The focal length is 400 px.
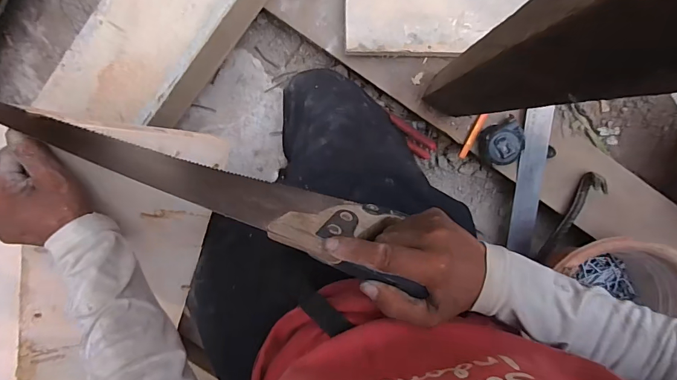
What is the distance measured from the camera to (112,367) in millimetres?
363

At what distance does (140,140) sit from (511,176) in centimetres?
54.5

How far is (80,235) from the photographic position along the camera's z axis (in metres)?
0.394

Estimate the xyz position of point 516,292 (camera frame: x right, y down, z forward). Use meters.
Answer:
(0.153, 0.089, 0.345)

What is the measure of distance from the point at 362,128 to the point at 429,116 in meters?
0.163

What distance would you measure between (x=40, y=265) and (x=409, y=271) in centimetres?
43.2

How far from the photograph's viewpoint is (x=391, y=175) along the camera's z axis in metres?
0.515

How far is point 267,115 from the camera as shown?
0.714 meters

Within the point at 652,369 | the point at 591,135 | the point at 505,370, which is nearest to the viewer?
the point at 505,370

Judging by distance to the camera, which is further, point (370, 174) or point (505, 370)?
point (370, 174)

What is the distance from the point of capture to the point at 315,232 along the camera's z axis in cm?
34.7

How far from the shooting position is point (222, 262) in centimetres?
54.3

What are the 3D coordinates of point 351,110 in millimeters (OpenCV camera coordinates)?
(17, -109, 547)

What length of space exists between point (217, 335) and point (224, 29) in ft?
1.351

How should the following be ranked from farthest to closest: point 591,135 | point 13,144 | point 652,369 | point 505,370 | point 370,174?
1. point 591,135
2. point 370,174
3. point 13,144
4. point 652,369
5. point 505,370

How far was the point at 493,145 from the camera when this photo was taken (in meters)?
0.610

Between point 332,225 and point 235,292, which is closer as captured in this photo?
point 332,225

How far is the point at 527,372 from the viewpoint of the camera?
0.282 meters

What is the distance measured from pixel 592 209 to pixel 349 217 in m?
0.483

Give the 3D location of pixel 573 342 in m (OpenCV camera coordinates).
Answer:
(0.201, 0.130, 0.343)

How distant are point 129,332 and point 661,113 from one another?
2.802 feet

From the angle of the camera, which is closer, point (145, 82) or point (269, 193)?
point (269, 193)

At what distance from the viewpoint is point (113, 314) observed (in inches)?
14.96
